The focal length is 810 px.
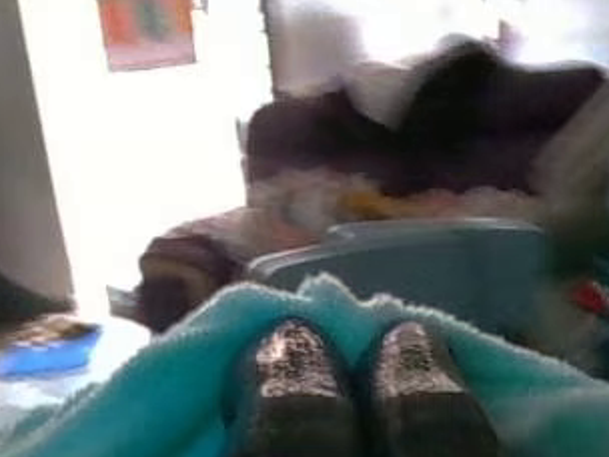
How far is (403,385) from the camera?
79 millimetres

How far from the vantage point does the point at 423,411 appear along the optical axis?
73mm

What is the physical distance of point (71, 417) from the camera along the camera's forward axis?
0.099m

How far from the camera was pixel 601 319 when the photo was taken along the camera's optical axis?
1203mm

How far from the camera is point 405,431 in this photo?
0.071m

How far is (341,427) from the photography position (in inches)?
2.78

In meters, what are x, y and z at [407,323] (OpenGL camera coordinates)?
(0.013, -0.012, -0.100)

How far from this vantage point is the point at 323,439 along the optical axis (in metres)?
0.068

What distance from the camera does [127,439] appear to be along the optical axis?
9.4cm

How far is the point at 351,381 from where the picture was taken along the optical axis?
89mm
